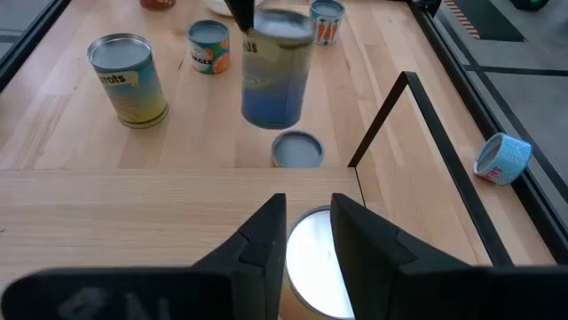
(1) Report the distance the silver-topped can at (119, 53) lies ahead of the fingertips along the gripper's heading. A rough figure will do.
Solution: 10 inches.
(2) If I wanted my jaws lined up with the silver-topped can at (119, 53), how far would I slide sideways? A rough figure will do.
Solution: 8 inches to the left.
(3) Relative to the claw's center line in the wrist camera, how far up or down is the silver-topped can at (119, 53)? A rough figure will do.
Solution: 2 inches up.
